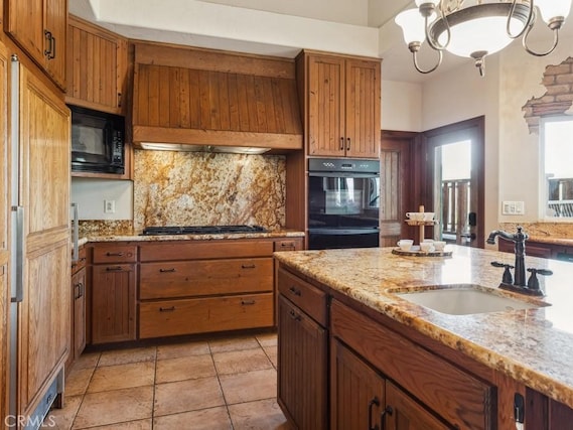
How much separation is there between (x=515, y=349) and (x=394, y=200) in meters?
3.85

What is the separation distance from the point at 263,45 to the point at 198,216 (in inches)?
65.6

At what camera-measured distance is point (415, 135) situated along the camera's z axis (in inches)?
175

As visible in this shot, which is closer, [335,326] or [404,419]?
[404,419]

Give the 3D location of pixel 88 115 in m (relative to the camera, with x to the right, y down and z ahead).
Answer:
(-1.53, -0.77, 3.01)

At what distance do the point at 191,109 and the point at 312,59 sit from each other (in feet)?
3.84

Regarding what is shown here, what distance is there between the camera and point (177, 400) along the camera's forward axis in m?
2.31

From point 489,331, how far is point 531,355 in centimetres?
14

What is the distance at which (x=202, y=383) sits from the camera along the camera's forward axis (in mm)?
2523

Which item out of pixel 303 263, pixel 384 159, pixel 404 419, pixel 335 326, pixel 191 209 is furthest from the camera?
pixel 384 159

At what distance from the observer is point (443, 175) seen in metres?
4.23

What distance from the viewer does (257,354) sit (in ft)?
9.80

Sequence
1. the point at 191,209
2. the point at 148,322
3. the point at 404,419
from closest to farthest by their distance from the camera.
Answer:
the point at 404,419 < the point at 148,322 < the point at 191,209

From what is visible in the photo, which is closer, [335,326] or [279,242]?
[335,326]

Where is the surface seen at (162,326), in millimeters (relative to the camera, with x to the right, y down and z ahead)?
(-992, 896, 3111)

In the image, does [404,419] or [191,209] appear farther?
[191,209]

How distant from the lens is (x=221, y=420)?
82.6 inches

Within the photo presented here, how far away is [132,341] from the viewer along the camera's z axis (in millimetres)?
3128

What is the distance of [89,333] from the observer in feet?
9.67

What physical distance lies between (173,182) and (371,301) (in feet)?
9.45

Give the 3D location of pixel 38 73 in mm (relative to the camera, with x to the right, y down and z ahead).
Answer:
(-1151, -660, 1818)

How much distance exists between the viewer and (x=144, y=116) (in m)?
3.13

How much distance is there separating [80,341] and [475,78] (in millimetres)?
4026
